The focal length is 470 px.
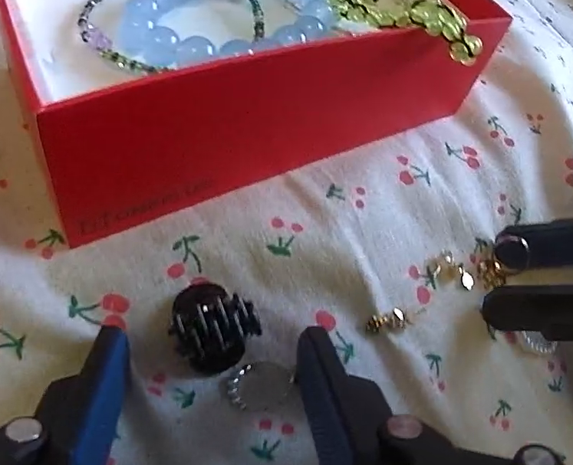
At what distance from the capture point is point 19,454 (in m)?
0.064

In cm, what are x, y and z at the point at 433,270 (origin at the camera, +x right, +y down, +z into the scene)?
(5.1, 1.3, 15.8)

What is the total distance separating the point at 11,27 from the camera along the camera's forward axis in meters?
0.095

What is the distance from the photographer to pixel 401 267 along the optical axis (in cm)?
15.5

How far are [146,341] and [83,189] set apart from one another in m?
0.044

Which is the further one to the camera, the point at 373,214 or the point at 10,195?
the point at 373,214

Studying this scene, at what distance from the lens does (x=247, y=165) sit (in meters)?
0.142

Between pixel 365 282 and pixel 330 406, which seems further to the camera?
pixel 365 282

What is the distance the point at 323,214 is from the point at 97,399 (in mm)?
92

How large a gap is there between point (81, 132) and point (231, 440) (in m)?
0.084

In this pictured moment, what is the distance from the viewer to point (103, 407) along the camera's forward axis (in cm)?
8.9

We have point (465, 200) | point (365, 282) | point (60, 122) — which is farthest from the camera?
point (465, 200)

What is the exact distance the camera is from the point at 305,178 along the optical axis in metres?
0.158

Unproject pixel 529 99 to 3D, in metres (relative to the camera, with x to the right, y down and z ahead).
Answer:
(0.126, -0.066, 0.212)

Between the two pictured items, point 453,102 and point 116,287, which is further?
point 453,102

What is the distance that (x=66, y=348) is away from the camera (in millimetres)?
110

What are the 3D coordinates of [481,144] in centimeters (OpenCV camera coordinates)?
(8.8, -3.8, 19.6)

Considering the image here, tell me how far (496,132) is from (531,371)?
0.108 meters

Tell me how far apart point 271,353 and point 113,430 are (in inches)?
1.99

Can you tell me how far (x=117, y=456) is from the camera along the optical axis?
0.102 m

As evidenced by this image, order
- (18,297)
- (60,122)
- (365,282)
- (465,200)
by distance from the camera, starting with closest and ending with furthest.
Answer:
(60,122)
(18,297)
(365,282)
(465,200)

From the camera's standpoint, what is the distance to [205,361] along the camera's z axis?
0.389ft

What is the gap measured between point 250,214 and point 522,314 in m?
0.098
